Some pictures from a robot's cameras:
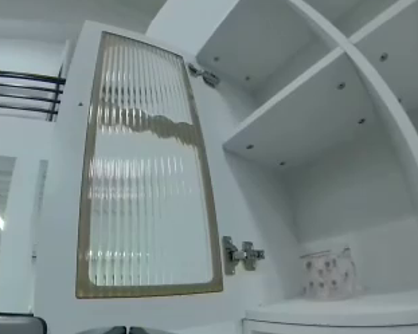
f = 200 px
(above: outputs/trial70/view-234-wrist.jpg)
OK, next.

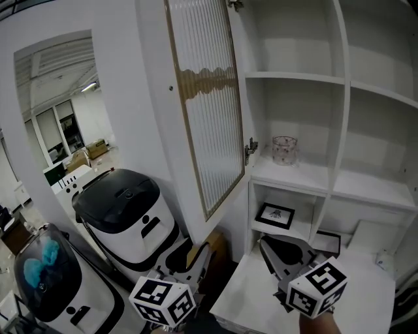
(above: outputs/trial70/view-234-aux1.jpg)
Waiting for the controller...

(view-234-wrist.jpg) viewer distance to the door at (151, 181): 28.7 centimeters.
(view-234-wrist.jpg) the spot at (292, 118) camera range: 38.8 centimeters.
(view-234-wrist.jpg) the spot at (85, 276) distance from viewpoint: 16.6 centimeters.
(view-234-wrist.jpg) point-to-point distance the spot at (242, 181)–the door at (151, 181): 20.1 centimeters.
